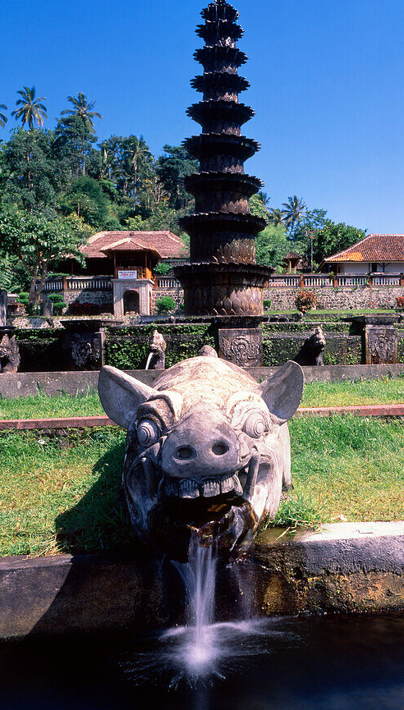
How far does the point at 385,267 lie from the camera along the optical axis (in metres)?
43.1

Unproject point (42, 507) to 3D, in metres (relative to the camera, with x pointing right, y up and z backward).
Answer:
(-1.19, -1.13, -4.02)

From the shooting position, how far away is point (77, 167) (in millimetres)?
64533

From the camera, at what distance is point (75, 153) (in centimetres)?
6345

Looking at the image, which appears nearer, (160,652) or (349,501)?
(160,652)

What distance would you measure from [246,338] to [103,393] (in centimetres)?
642

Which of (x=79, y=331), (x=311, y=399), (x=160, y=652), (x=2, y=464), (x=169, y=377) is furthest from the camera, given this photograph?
(x=79, y=331)

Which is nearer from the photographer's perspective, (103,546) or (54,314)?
(103,546)

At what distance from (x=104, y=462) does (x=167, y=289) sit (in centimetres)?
3489

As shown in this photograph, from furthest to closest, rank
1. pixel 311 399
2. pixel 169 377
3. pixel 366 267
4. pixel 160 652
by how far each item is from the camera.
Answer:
pixel 366 267, pixel 311 399, pixel 169 377, pixel 160 652

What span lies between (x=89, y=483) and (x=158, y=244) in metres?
40.4

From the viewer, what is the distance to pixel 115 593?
3138 mm

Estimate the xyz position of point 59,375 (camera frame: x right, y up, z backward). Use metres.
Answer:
(-2.15, -0.30, -8.00)

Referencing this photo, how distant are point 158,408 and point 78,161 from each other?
2637 inches

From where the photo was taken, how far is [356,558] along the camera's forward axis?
10.7 feet

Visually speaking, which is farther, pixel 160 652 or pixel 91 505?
pixel 91 505

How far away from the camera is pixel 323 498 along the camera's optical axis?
400 cm

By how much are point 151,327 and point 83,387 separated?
2.25m

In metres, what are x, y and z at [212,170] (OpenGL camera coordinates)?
(0.32, 5.84, -16.12)

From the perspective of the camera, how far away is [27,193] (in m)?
47.1

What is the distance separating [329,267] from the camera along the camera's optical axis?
4695cm

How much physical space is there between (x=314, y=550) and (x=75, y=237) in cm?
3176

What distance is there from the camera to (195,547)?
2629 mm
